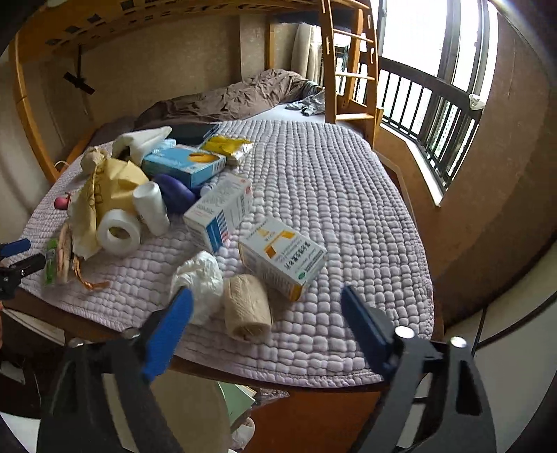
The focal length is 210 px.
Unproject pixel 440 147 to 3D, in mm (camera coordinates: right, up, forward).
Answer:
(1261, 640, 1095)

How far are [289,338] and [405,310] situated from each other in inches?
4.25

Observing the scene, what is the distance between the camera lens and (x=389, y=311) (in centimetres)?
15.6

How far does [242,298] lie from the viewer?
13.7 cm

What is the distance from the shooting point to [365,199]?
24.2 centimetres

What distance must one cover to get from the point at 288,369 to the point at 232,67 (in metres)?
2.630

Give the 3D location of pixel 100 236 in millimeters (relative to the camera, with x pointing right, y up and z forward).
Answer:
(-173, -3, 169)

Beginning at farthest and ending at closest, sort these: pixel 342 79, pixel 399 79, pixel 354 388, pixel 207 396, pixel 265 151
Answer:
pixel 342 79, pixel 399 79, pixel 265 151, pixel 207 396, pixel 354 388

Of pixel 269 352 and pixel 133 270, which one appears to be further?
pixel 133 270

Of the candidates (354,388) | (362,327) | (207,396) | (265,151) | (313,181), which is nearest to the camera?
(362,327)

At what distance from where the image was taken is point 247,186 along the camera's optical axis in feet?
0.652

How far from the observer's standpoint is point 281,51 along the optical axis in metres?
1.729

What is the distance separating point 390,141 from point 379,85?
61.1 centimetres

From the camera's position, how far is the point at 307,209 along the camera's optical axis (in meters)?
0.232

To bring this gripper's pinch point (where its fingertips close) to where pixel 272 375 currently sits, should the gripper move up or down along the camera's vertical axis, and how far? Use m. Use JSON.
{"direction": "down", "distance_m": 0.065}

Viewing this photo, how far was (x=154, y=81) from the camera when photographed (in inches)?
60.65

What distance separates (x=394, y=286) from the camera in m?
0.170

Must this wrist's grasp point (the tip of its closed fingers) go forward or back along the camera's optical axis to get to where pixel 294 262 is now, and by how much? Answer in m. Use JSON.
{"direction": "forward", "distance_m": 0.020}

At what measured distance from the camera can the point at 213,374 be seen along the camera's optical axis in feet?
0.434

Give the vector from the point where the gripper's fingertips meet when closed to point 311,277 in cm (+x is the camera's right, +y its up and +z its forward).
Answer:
(3.0, 0.4, 2.6)

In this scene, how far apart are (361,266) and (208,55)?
250.1 cm

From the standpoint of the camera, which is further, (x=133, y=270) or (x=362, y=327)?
(x=133, y=270)

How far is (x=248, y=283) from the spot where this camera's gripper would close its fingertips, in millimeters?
23

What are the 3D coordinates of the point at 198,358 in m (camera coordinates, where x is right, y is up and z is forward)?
(-0.054, -0.094, 0.136)

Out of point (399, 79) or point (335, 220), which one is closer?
point (335, 220)

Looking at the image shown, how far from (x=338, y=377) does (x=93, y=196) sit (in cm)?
28.0

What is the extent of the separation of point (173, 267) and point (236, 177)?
0.349 ft
